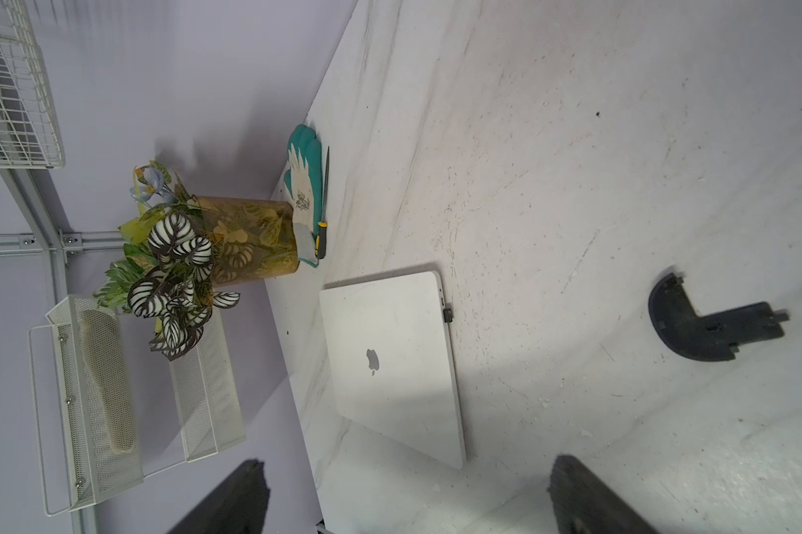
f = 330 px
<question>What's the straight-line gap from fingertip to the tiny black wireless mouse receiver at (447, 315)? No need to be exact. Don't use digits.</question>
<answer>eleven inches</answer>
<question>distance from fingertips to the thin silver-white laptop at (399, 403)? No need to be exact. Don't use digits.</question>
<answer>fourteen inches</answer>
